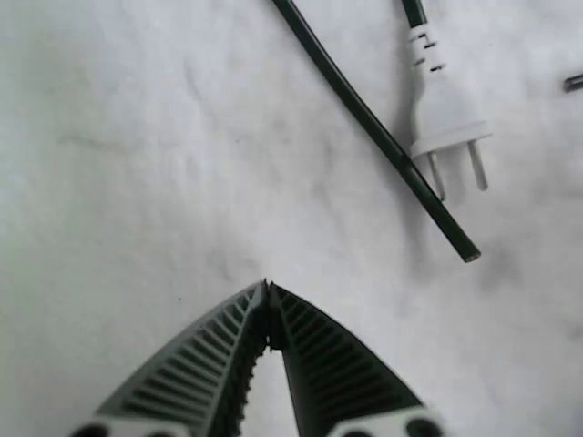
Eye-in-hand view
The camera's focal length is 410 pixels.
The surface at (2, 359) lies at a distance from the surface at (473, 83) of about 20.4 cm.
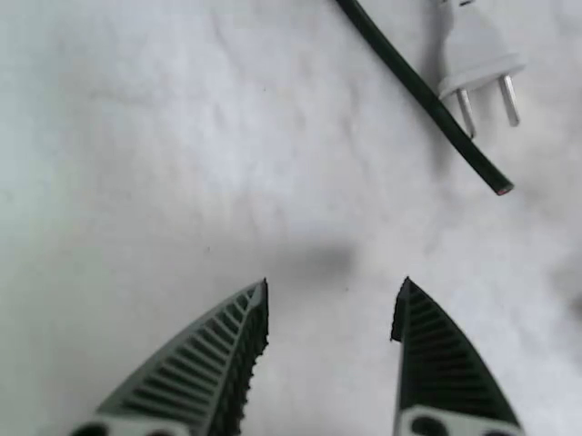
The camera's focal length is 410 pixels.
The surface at (355, 284) lies at a distance from the surface at (566, 367) of about 7.3 cm.
